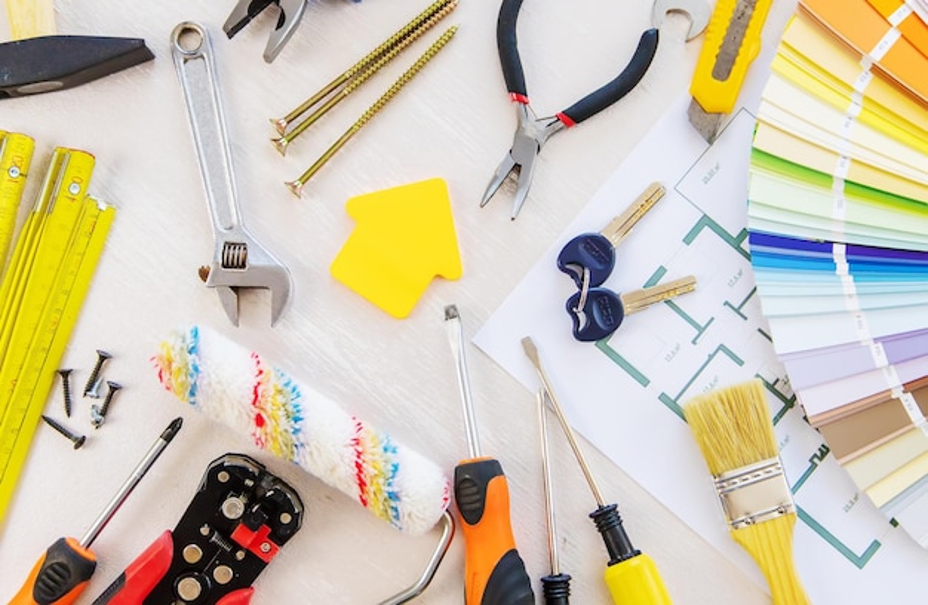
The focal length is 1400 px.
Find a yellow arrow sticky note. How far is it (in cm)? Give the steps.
Location: (399, 245)
Edge pixels: (363, 295), (443, 181)
Apparent size = sqrt((443 - 363)**2 + (295 - 181)**2) = 139 px
Actual size ~ 7.0 cm
Depth = focal length * actual size / apparent size = 1400 * 7.0 / 139 = 70.5 cm
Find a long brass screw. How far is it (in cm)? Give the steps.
Location: (374, 110)
Edge pixels: (291, 190), (457, 27)
Apparent size = sqrt((457 - 291)**2 + (190 - 27)**2) = 233 px
Actual size ~ 11.7 cm
Depth = focal length * actual size / apparent size = 1400 * 11.7 / 233 = 70.3 cm
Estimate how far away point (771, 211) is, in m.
0.678
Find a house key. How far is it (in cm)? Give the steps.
Location: (617, 306)
Edge pixels: (572, 319), (696, 280)
Apparent size = sqrt((696 - 572)**2 + (319 - 280)**2) = 130 px
Actual size ~ 6.3 cm
Depth = focal length * actual size / apparent size = 1400 * 6.3 / 130 = 67.8 cm
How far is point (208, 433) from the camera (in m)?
0.697
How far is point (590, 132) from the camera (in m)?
0.709
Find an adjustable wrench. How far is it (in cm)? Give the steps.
Location: (221, 183)
Edge pixels: (183, 22), (272, 322)
Apparent size = sqrt((272 - 183)**2 + (322 - 22)**2) = 313 px
Actual size ~ 15.6 cm
Depth = focal length * actual size / apparent size = 1400 * 15.6 / 313 = 69.8 cm
